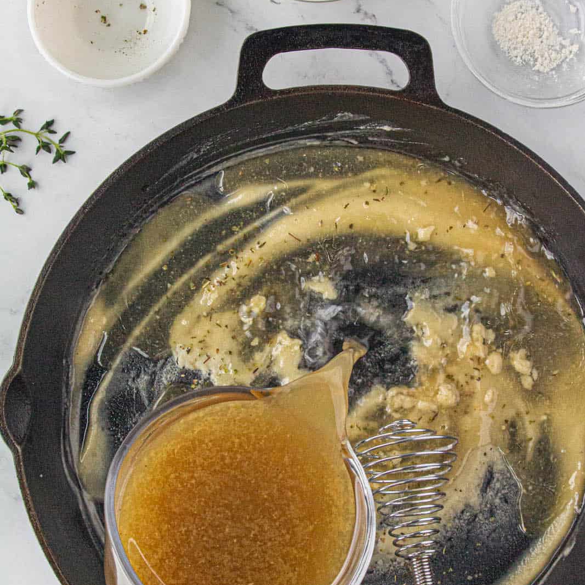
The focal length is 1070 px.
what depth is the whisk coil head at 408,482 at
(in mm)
515 mm
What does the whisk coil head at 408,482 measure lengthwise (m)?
0.066 m
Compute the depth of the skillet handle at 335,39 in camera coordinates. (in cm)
50.2 cm
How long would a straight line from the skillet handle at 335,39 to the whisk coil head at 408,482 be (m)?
0.214 m
